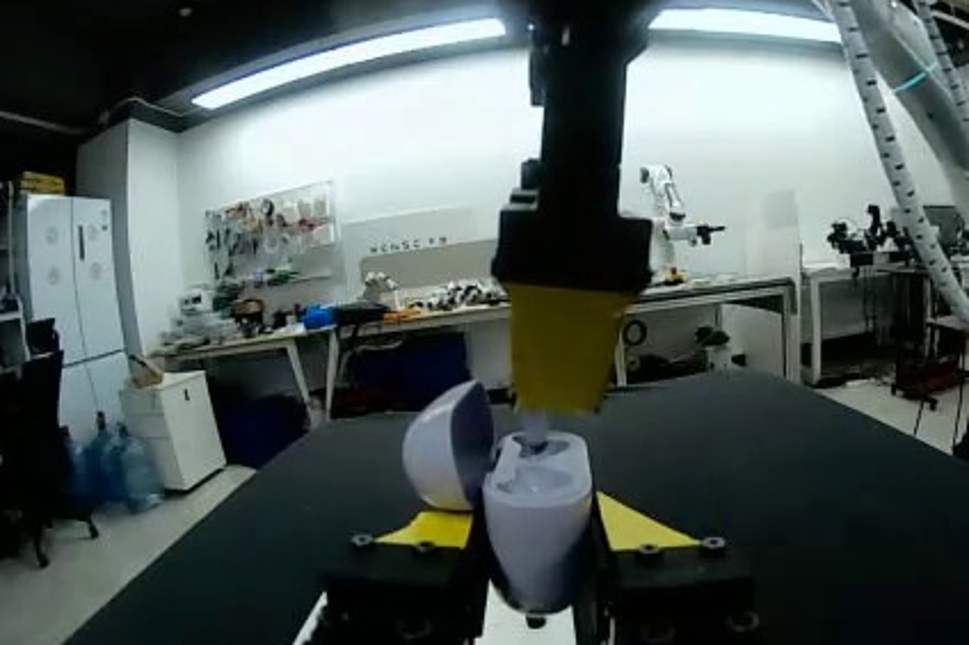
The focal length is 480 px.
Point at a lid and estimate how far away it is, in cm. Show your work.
Position in the image: (446, 440)
Endpoints: (449, 389), (449, 511)
Size in pixels = 511 - 389 = 122 px
Real size ~ 2.8 cm
Distance from the camera = focal length * real size / size in pixels = 480 * 2.8 / 122 = 11.0 cm
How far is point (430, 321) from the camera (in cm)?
257.2
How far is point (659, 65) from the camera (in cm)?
299.3
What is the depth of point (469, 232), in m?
3.049
